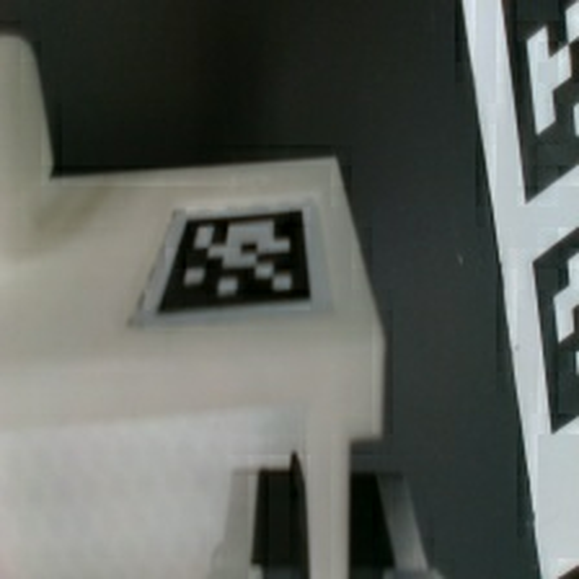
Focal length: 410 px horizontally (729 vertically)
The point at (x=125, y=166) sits 130 mm from the camera.
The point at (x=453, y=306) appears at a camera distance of 149 mm.
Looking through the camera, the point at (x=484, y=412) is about 162 mm away.
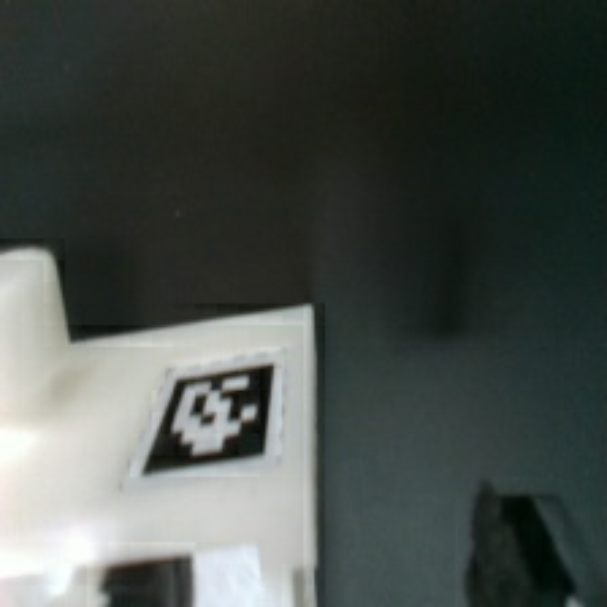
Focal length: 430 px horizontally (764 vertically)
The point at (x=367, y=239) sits 100 mm from the camera.
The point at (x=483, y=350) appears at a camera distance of 105 mm.
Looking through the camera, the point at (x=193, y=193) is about 98 mm away.
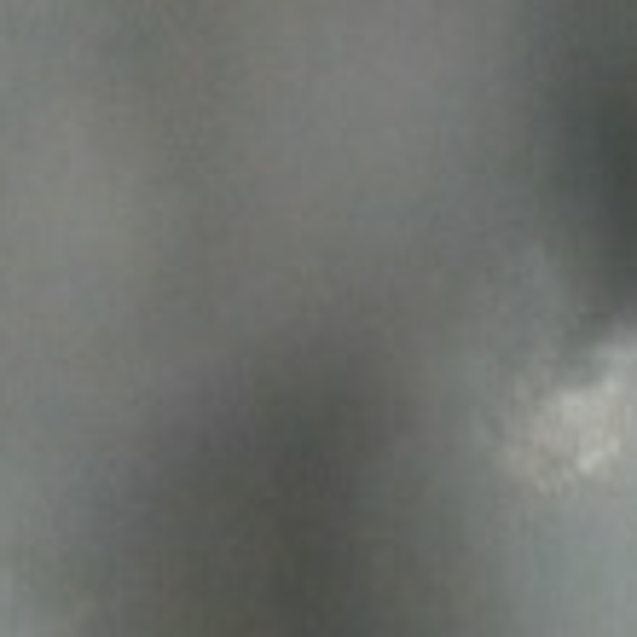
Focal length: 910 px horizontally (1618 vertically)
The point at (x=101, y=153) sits 97 mm from the camera.
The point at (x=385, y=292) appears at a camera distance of 101 mm.
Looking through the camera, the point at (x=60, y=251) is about 100 mm away.
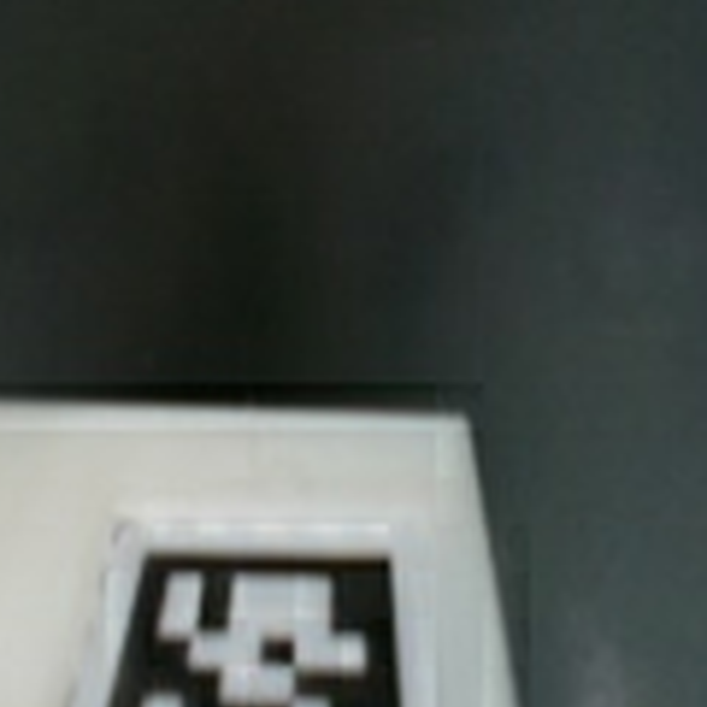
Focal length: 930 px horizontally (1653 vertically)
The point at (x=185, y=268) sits 137 mm from the camera.
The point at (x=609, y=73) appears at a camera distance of 126 mm.
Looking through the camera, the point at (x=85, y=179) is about 135 mm away.
